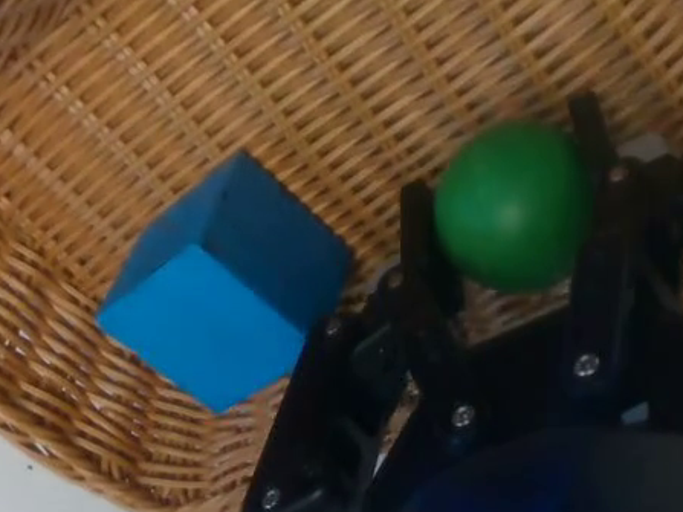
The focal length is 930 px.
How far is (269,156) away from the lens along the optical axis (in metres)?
0.300

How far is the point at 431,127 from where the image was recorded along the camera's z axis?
11.10 inches

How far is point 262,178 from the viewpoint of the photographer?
0.972 feet

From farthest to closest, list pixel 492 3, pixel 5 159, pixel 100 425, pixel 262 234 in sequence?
pixel 100 425, pixel 5 159, pixel 262 234, pixel 492 3

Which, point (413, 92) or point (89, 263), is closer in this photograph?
point (413, 92)

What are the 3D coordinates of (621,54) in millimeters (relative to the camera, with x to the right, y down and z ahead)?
(78, -56, 259)

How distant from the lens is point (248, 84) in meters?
0.287

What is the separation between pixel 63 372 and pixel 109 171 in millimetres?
78

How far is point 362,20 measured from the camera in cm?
26.9

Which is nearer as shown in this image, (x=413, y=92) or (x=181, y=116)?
(x=413, y=92)

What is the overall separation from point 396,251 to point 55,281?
0.416 ft

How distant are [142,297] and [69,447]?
0.093m

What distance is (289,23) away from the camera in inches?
10.79

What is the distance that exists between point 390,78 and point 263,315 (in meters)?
0.079

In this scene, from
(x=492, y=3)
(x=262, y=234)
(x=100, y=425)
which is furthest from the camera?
(x=100, y=425)

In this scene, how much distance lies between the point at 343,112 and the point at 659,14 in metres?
0.095

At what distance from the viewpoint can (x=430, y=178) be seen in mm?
291

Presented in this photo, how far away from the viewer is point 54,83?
30.0 centimetres

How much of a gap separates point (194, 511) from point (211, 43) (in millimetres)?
168

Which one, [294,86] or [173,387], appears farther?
[173,387]

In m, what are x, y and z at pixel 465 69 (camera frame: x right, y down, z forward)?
(0.036, -0.054, 0.270)

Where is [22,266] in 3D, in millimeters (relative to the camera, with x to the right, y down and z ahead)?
(-112, 4, 339)

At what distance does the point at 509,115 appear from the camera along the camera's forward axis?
0.274m
